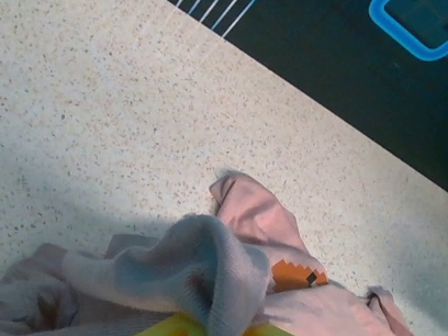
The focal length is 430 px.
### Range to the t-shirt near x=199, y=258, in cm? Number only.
9.2

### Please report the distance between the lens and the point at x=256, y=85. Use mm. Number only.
583

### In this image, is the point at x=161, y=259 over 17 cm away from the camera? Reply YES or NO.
NO

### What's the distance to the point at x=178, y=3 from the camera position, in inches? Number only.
21.9

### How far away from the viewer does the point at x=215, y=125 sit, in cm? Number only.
50.0

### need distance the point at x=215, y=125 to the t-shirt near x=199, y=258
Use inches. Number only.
16.3

